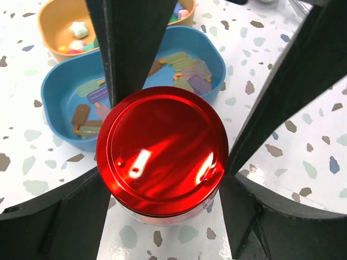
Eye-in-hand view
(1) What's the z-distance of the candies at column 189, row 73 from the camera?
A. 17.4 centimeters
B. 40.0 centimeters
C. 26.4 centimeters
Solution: C
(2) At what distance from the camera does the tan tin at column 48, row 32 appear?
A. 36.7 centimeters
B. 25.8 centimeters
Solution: B
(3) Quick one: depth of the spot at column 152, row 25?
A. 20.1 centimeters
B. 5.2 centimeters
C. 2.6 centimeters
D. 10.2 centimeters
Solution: D
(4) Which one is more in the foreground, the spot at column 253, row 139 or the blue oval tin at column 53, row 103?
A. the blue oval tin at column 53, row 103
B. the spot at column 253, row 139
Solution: B
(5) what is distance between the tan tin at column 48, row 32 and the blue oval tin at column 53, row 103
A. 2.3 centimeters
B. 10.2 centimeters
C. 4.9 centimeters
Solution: B
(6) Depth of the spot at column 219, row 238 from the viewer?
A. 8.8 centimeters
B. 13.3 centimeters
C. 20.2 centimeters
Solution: C
